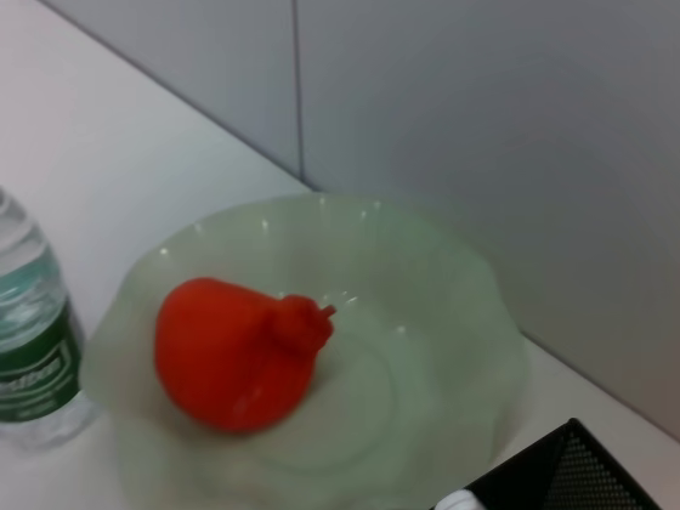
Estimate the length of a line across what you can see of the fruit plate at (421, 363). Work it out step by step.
Physical span ≈ 19.8 cm
Edges: (116, 433), (500, 298)
Span in pixels = sqrt((500 - 116)^2 + (433 - 298)^2) = 407 px
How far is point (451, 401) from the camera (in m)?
0.393
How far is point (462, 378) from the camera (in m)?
0.394
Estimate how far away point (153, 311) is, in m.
0.383
